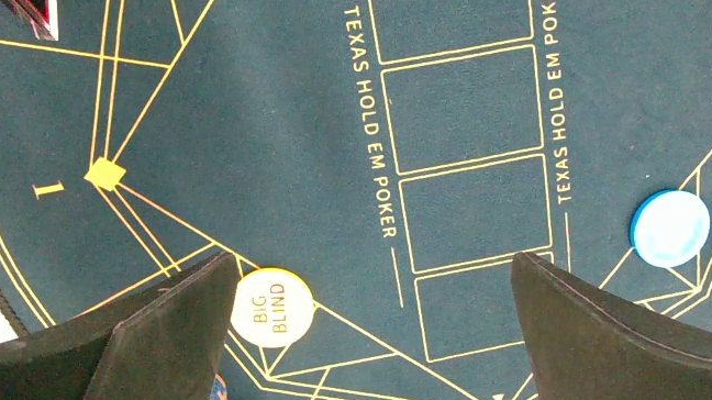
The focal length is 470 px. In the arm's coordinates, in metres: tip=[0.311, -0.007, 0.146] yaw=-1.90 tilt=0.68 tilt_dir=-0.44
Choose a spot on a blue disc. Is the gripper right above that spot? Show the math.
Blue disc: at (669, 228)
Spot straight below the gripper: (359, 186)
Offset right in the picture ~ 0.194 m
Offset up in the picture ~ -0.028 m
Picture right, in the arm's axes = (cos(yaw), sin(yaw)) = (cos(-1.90), sin(-1.90)) = (-0.323, -0.946)
Picture up, in the arm's axes = (-sin(yaw), cos(yaw)) = (0.946, -0.323)
Move = offset right * picture right + offset up * picture up = 0.194 * (-0.323, -0.946) + (-0.028) * (0.946, -0.323) = (-0.089, -0.174) m
Target = tip + move = (0.311, -0.007) + (-0.089, -0.174) = (0.222, -0.181) m
Length of the move = sqrt((-0.089)**2 + (-0.174)**2) = 0.195 m
Lined up (within 0.02 m)? 0.195 >= 0.02, so no
